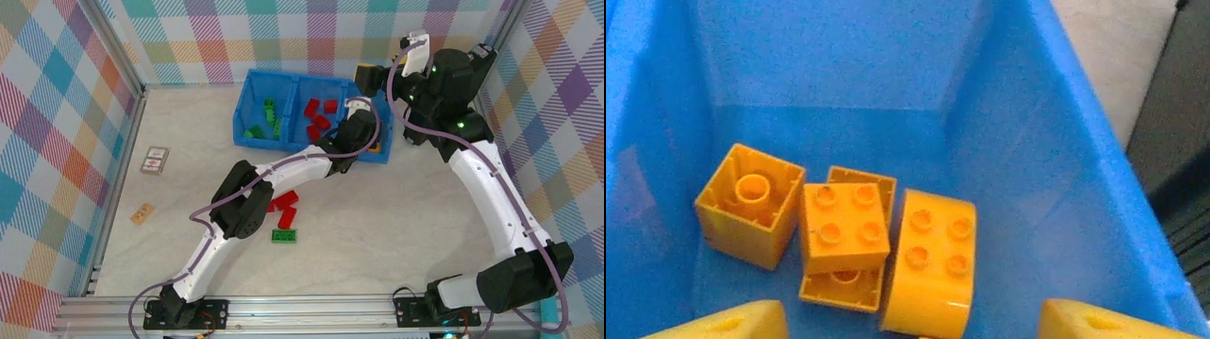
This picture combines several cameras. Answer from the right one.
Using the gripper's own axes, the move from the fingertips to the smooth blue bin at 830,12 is 37 mm left, 30 mm up and 164 mm forward.
